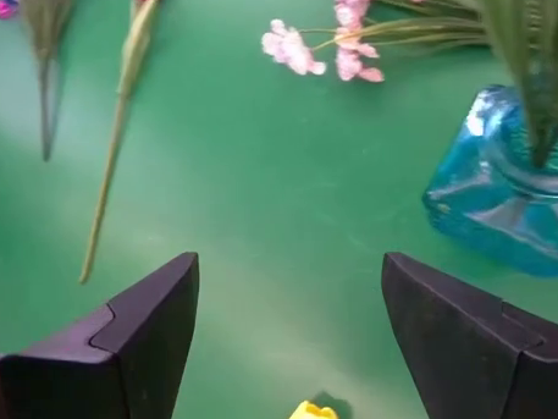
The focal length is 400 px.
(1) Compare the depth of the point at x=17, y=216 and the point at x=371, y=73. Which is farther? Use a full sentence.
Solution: Between the point at x=17, y=216 and the point at x=371, y=73, the greater distance from the camera belongs to the point at x=17, y=216.
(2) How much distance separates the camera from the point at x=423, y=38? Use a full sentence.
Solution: The distance from the camera to the point at x=423, y=38 is 28.1 centimeters.
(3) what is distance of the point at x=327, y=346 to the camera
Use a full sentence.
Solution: From the viewpoint of this photo, the point at x=327, y=346 is 25.7 centimeters away.
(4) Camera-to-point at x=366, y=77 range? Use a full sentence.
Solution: The camera sees the point at x=366, y=77 at a depth of 29.1 centimeters.
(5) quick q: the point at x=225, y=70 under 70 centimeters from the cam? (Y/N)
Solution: Y.
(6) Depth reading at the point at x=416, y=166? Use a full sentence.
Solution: In camera coordinates, the point at x=416, y=166 has a depth of 26.9 centimeters.
